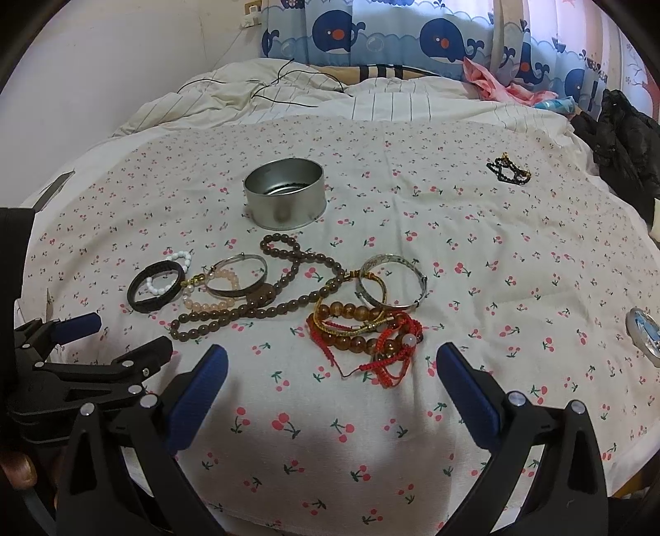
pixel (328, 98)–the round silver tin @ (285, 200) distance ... 70.0cm
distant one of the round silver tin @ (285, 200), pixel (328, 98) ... pixel (328, 98)
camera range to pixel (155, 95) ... 58.9cm
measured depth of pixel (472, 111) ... 55.9cm
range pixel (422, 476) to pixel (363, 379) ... 7.8cm
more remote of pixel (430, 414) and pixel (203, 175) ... pixel (203, 175)
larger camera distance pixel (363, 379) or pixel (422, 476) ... pixel (363, 379)
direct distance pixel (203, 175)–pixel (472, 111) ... 75.0cm
